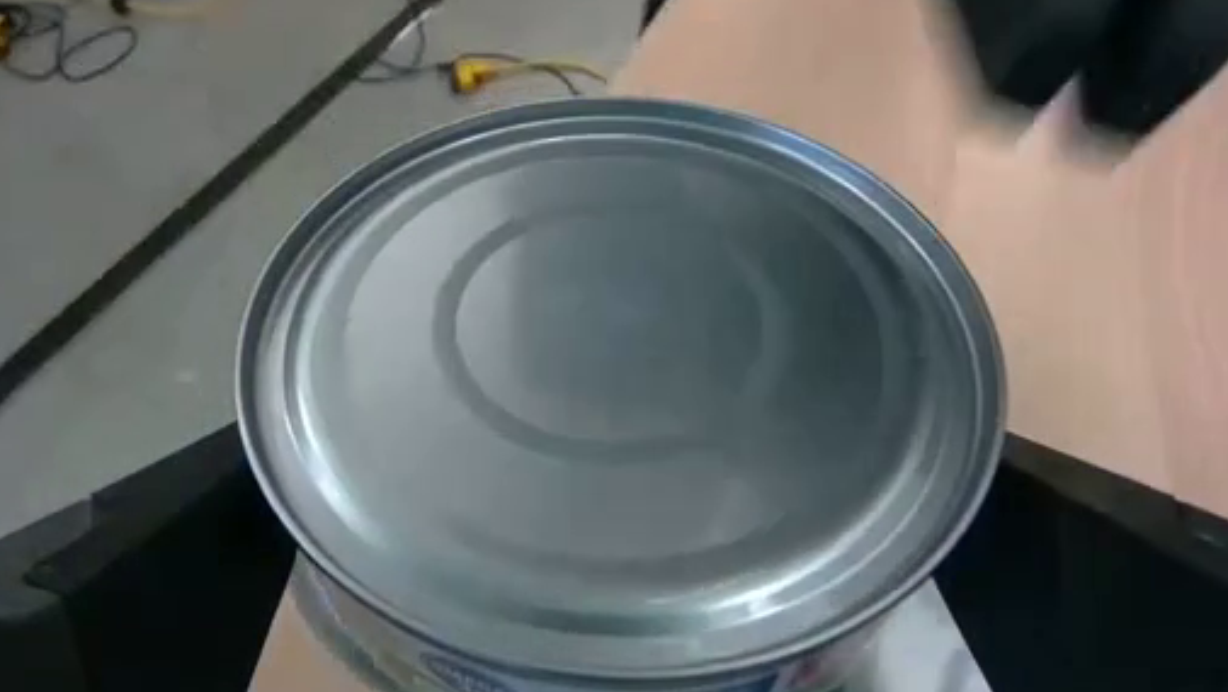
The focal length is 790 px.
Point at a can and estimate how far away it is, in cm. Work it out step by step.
Position in the image: (622, 360)
Opposite edges: (239, 412), (1001, 412)
Size in the image = 1001 − 239 = 762 px
Actual size ≈ 8.0 cm
Distance = focal length × actual size / size in the image = 790 × 8.0 / 762 = 8.3 cm
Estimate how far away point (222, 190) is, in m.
1.698
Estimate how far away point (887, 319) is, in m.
0.089
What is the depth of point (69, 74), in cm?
198.1
